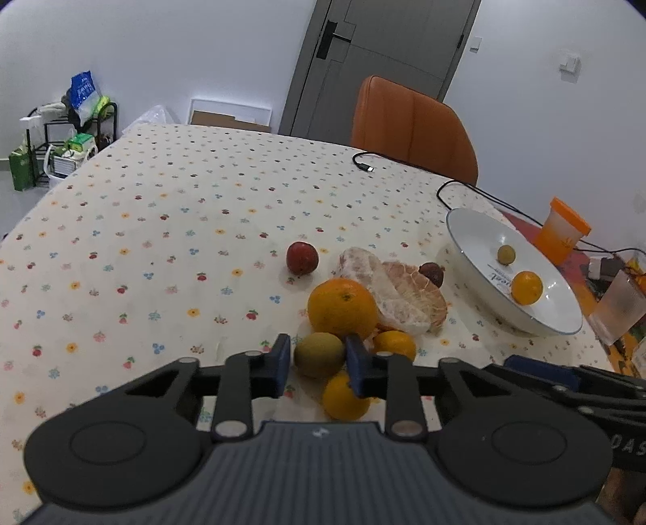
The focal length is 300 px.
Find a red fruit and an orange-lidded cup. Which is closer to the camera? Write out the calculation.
Red fruit: pixel (302, 259), depth ≈ 21.2 cm
Orange-lidded cup: pixel (561, 230), depth ≈ 41.4 cm
Depths: 21.2 < 41.4
Closer to the camera: red fruit
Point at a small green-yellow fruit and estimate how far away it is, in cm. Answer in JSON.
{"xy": [319, 353], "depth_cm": 13.8}
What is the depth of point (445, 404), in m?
0.080
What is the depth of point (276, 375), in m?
0.099
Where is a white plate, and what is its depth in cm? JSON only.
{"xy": [477, 234], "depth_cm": 34.1}
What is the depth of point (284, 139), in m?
0.458
